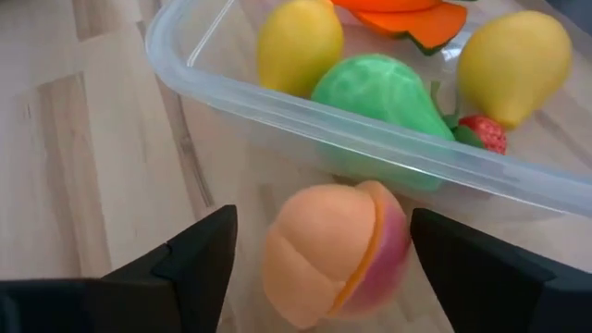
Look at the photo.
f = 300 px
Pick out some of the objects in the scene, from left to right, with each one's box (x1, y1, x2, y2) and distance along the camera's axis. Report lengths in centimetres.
- clear plastic container: [147, 0, 592, 221], 19.8 cm
- yellow toy lemon: [257, 0, 344, 97], 14.4 cm
- toy peach: [262, 181, 411, 329], 8.8 cm
- green toy vegetable: [312, 55, 454, 141], 11.3 cm
- orange toy carrot: [352, 3, 467, 55], 16.6 cm
- red toy strawberry: [431, 81, 507, 154], 12.6 cm
- yellow toy pear: [457, 11, 572, 130], 13.1 cm

